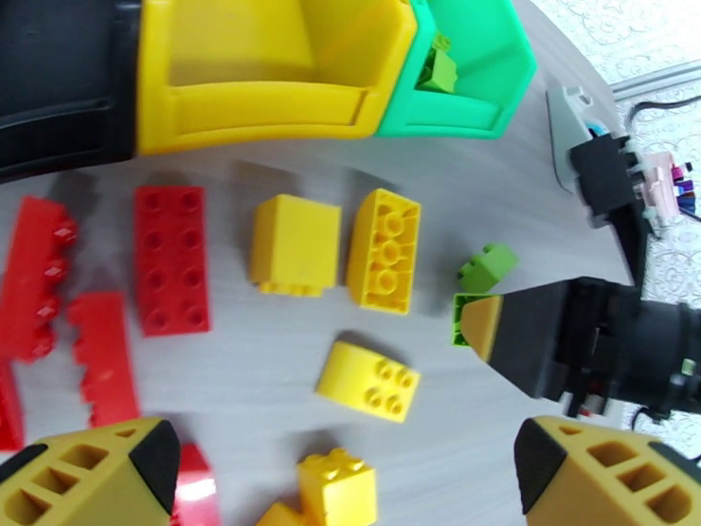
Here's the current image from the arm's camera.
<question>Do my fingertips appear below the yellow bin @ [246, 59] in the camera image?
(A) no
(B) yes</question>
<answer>B</answer>
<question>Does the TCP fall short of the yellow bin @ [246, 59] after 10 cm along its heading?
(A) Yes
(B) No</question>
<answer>A</answer>
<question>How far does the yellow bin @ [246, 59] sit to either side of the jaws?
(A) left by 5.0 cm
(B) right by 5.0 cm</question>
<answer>A</answer>
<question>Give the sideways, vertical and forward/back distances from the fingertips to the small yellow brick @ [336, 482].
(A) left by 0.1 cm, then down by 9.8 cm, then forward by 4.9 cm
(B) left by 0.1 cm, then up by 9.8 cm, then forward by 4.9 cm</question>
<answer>A</answer>
